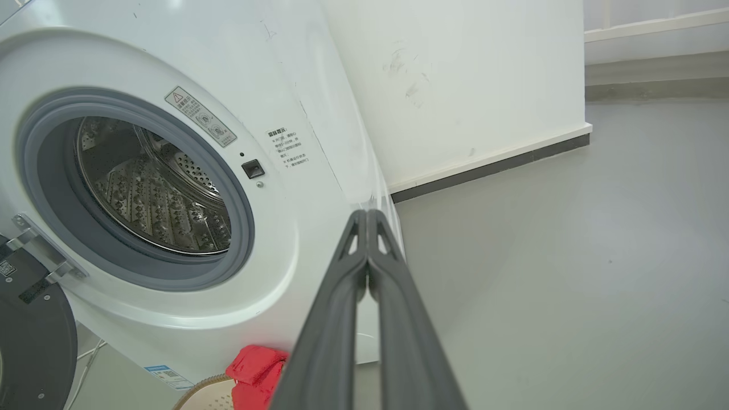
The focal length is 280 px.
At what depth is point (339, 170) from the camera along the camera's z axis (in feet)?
1.235

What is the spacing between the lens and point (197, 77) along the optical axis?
0.947 ft

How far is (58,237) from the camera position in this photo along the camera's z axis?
1.456 ft

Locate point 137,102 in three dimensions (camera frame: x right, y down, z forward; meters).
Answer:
(-0.265, -0.117, 0.323)

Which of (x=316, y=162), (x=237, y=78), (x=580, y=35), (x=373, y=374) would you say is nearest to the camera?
(x=237, y=78)

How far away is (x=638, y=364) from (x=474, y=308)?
11.03 inches

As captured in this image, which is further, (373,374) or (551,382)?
(373,374)

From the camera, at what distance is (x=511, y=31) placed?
0.785 m

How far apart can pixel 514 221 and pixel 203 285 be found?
2.554 ft

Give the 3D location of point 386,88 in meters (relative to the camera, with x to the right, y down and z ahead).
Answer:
(0.077, -0.357, 0.884)

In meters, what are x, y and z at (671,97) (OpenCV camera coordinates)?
(1.178, -0.398, 1.000)

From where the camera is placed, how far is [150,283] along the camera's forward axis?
0.491 m

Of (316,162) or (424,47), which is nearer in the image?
(316,162)

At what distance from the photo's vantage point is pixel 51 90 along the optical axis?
1.036 ft

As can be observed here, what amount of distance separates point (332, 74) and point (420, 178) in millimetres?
571

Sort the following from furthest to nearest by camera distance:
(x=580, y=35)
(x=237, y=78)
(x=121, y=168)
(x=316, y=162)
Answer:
(x=580, y=35) > (x=121, y=168) > (x=316, y=162) > (x=237, y=78)

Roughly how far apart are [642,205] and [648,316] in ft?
1.102

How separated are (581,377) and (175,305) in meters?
0.727

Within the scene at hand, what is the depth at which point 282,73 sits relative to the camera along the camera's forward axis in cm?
28.8

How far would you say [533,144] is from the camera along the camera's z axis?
93.9cm

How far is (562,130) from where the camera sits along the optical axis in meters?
0.918

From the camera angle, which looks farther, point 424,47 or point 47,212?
point 424,47

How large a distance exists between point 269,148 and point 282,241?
158mm
